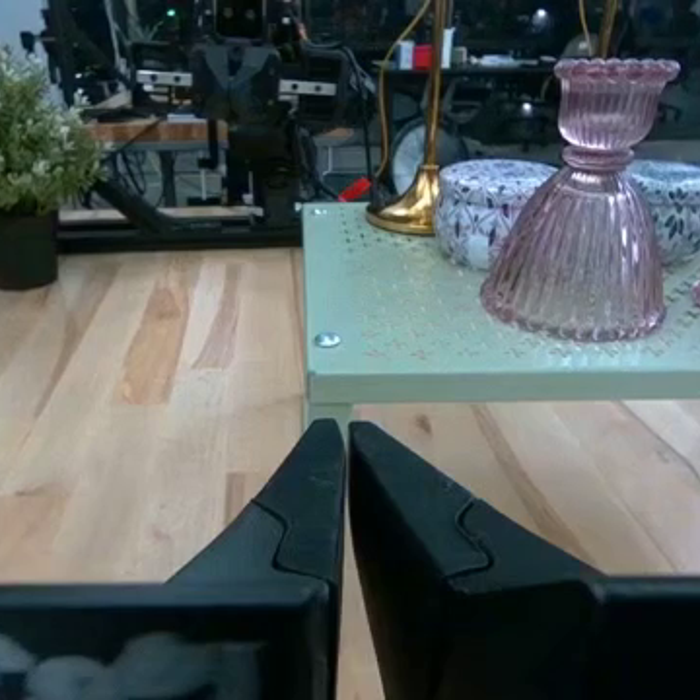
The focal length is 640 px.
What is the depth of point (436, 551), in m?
0.06
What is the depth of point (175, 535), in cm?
33.0
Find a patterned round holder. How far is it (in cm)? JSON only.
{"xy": [487, 191], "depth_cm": 27.1}
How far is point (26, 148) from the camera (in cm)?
54.5
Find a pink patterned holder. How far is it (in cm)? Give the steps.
Location: (574, 282)
Edges: (570, 337), (586, 61)
Apparent size = √((586 - 570)² + (337 - 61)²) = 276 px
Actual size ≈ 9.5 cm
Depth = focal length × actual size / apparent size = 640 × 9.5 / 276 = 22.0 cm
